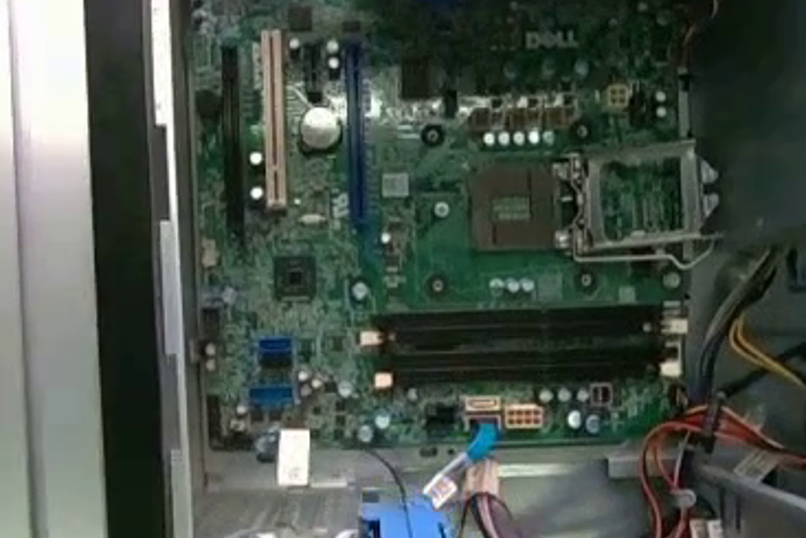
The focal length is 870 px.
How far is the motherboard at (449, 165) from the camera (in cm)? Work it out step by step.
True size ~ 22.0 cm
Opposite edges: (447, 3), (454, 442)
Apparent size = sqrt((454 - 447)**2 + (442 - 3)**2) = 439 px
Depth = focal length * true size / apparent size = 870 * 22.0 / 439 = 43.6 cm
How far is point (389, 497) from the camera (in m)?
0.432
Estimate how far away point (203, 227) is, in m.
0.438
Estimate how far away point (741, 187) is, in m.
0.388
